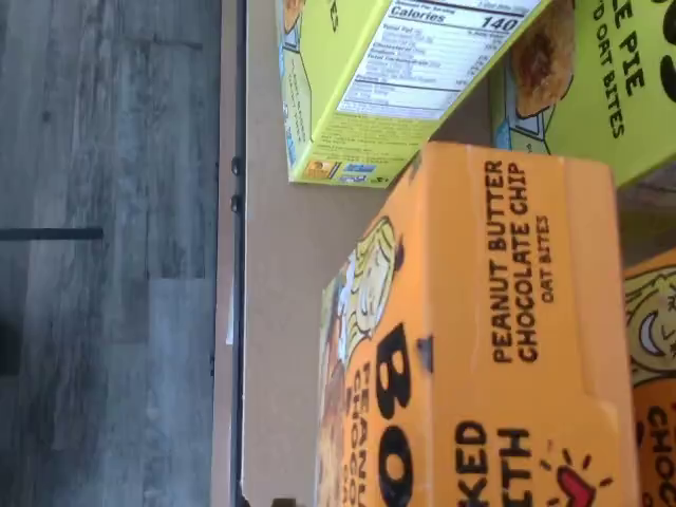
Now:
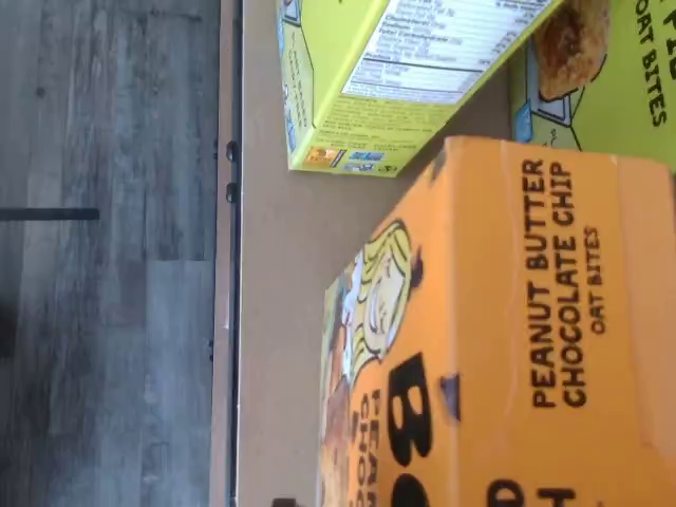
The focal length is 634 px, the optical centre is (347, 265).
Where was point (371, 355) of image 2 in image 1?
[362, 335]
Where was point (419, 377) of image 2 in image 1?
[401, 343]
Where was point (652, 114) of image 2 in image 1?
[612, 127]
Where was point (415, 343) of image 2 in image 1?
[398, 316]
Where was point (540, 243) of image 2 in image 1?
[499, 229]
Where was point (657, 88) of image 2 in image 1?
[616, 104]
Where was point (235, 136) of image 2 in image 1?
[238, 152]
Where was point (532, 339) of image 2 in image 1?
[493, 307]
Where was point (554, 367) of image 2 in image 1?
[510, 329]
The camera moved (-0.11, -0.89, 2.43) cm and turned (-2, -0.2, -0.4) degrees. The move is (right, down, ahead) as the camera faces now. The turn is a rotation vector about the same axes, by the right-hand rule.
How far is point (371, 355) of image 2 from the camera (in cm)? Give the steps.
Match in image 1: (362, 335)
Lens distortion: small
Without the rotation = (362, 335) rotated by (2, 0.2, 0.4) degrees = (364, 313)
Parallax in y = 313 - 355 = -42 px
Pixels from centre = 313 - 265 = 48 px
Depth = (focal length · move down - pixels from centre · move ahead) / parallax = (634 · (-0.89) - 48 · 2.43) / (-42) = (-564.26 - 116.64) / (-42) = -680.9 / (-42) = 16.2 cm
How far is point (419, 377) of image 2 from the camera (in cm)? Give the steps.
Match in image 1: (401, 343)
Lens distortion: small
Without the rotation = (401, 343) rotated by (2, 0.2, 0.4) degrees = (403, 321)
Parallax in y = 321 - 377 = -56 px
Pixels from centre = 321 - 265 = 56 px
Depth = (focal length · move down - pixels from centre · move ahead) / parallax = (634 · (-0.89) - 56 · 2.43) / (-56) = (-564.26 - 136.08) / (-56) = -700.34 / (-56) = 12.5 cm
